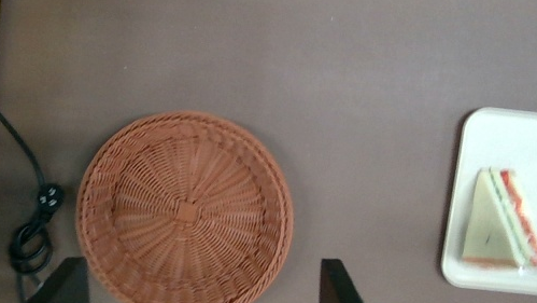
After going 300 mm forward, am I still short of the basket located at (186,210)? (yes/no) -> Yes
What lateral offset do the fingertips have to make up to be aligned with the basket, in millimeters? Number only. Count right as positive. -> -60
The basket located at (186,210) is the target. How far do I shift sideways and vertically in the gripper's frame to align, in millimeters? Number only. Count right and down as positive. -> -60, 133
